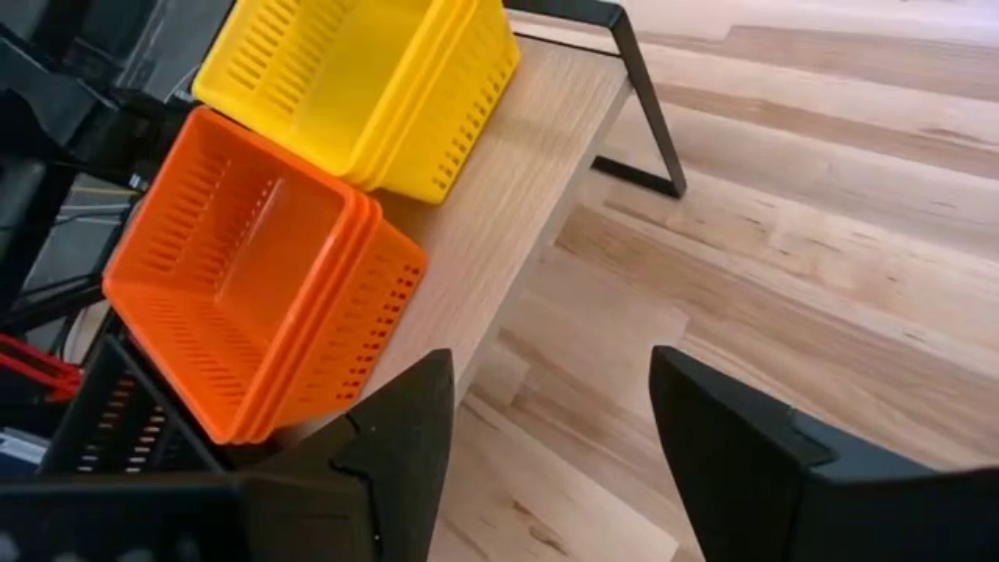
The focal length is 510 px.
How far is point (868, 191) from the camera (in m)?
0.306
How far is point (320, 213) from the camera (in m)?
0.298
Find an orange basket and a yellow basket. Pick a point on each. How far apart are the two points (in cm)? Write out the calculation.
Orange basket: at (266, 272), depth ≈ 30.5 cm
Yellow basket: at (366, 80), depth ≈ 30.4 cm
Offset across the image ≈ 13.0 cm
Depth offset = 30.5 − 30.4 = 0.1 cm
Total distance = √(offset across the image² + depth offset²) = √(13.0² + 0.1²) = 13.0 cm
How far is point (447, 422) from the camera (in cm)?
9.4
